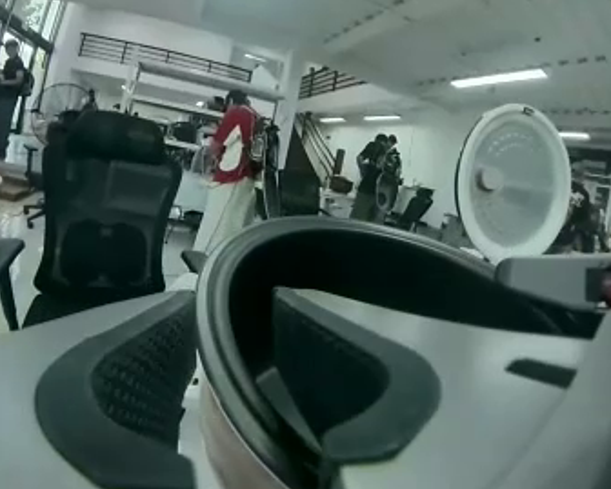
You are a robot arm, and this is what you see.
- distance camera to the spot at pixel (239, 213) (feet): 6.6
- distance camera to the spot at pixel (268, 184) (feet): 6.4
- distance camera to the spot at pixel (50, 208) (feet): 2.2
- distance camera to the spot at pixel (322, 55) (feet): 11.2
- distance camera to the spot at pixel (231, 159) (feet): 6.0
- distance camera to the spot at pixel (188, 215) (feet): 8.4
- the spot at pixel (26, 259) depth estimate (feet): 4.8
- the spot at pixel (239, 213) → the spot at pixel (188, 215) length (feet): 2.8
